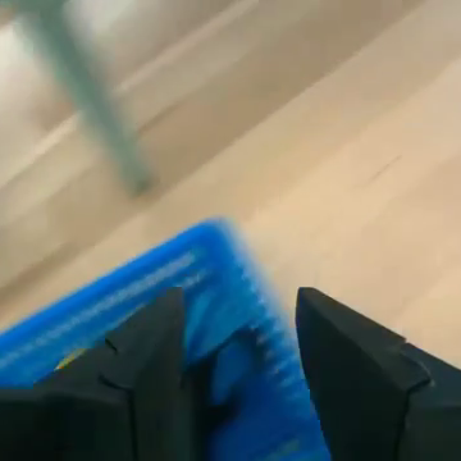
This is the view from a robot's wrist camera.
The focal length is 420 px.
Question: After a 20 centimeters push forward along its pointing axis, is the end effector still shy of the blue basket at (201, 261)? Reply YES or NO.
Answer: NO

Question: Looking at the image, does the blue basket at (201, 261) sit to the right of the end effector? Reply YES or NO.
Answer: NO

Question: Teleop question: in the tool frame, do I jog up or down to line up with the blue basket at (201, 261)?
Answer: down

